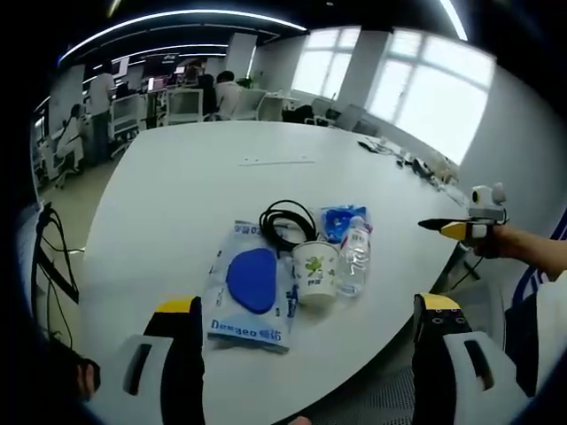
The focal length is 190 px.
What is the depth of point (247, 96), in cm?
174.8
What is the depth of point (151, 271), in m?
0.220
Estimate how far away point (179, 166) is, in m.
0.455
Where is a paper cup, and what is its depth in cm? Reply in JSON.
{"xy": [315, 258], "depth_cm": 26.0}
